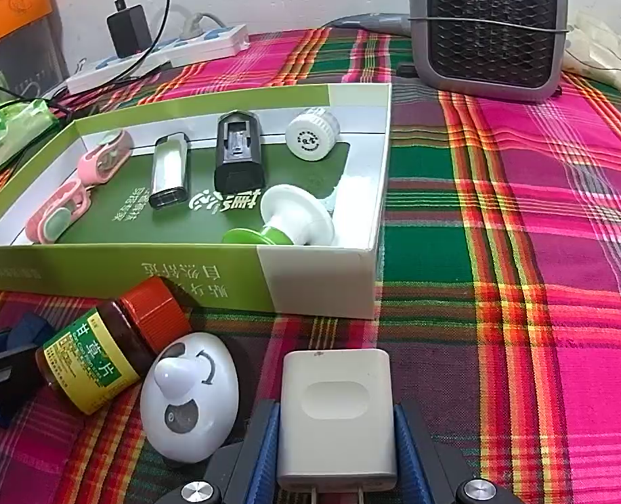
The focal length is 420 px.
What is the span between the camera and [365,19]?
0.464 m

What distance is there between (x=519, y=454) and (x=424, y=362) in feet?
0.149

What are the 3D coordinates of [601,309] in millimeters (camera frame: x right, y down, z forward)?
(117, 20, 138)

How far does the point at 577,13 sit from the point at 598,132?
28.5 centimetres

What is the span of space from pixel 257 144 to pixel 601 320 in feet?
0.622

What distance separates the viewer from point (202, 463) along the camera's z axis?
0.117 m

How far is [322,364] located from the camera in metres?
0.117

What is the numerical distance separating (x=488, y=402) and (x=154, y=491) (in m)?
0.113

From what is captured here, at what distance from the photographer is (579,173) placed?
0.673ft

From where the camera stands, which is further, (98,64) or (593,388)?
(98,64)

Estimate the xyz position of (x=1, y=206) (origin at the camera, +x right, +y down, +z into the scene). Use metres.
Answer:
(-0.202, -0.037, 0.217)

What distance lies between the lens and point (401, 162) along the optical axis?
227mm

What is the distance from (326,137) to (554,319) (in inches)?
5.73

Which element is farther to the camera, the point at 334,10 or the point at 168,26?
the point at 168,26

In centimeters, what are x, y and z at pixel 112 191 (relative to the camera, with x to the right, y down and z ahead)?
(-12.8, -4.2, 24.7)

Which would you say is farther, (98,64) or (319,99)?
(98,64)

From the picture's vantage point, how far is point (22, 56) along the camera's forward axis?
0.504 metres

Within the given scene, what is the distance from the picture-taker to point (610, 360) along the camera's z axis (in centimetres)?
12.1

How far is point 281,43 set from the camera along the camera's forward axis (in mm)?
468

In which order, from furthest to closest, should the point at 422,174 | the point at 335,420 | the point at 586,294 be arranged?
the point at 422,174 → the point at 586,294 → the point at 335,420

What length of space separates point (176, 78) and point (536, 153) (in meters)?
0.367

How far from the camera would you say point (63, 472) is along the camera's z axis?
11.7 centimetres

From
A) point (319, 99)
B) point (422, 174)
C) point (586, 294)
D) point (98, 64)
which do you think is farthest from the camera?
point (98, 64)
